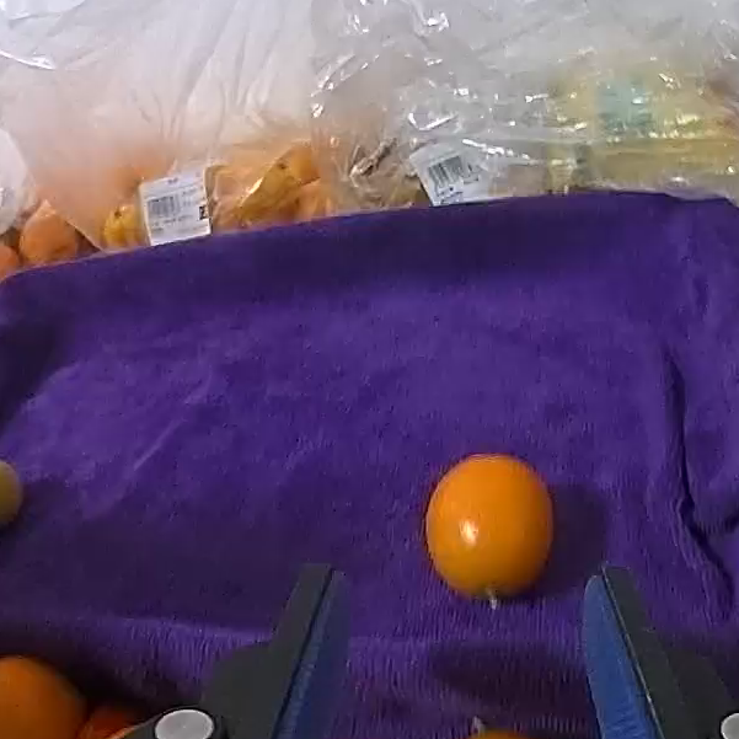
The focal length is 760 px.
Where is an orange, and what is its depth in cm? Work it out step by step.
Pixel: (490, 524)
Edge pixels: (489, 454), (489, 599)
Apparent size = 599 - 454 = 145 px
Real size ~ 3.5 cm
Depth = focal length * real size / apparent size = 760 * 3.5 / 145 = 18.3 cm
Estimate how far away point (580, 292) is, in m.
0.290
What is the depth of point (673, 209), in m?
0.273
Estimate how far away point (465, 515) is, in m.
0.178
